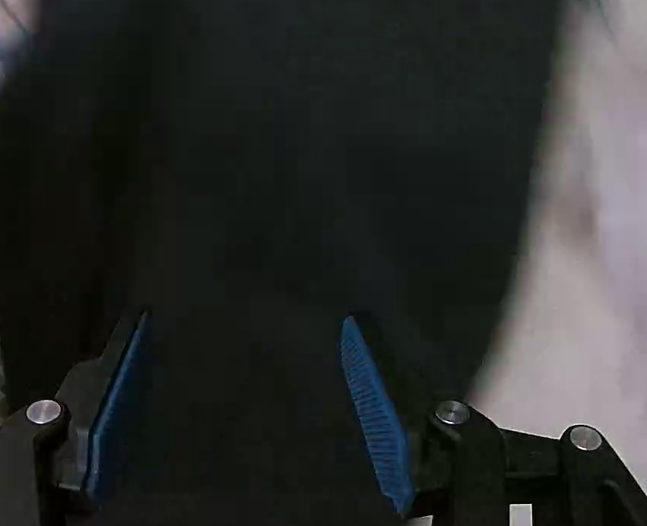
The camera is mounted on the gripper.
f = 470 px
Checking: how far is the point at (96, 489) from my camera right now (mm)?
61mm
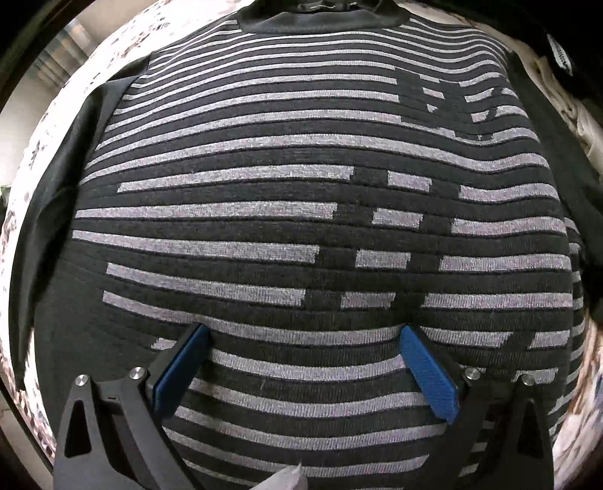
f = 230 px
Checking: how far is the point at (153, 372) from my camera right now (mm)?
70mm
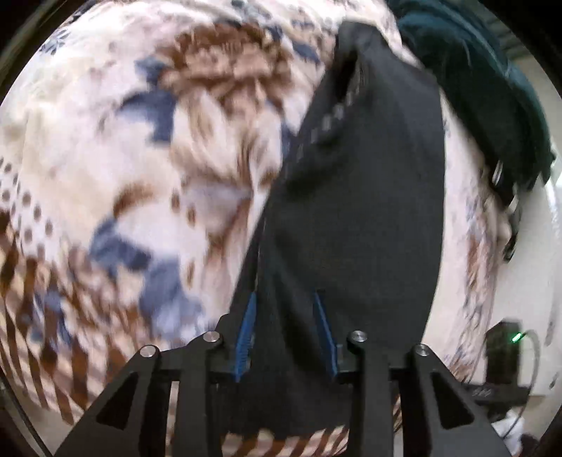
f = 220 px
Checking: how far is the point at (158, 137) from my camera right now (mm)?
110mm
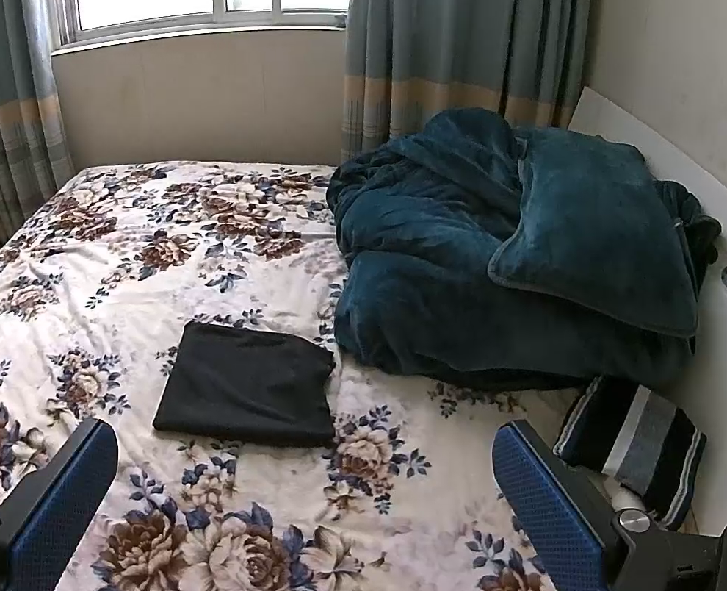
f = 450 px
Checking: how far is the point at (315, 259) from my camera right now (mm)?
1170mm
